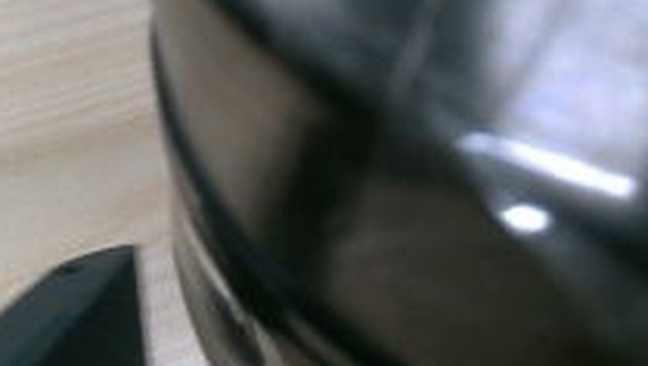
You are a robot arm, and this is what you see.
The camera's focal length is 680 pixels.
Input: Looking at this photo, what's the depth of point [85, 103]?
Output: 18.0cm
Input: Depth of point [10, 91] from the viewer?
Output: 18.2cm
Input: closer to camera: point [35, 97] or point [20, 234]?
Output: point [20, 234]
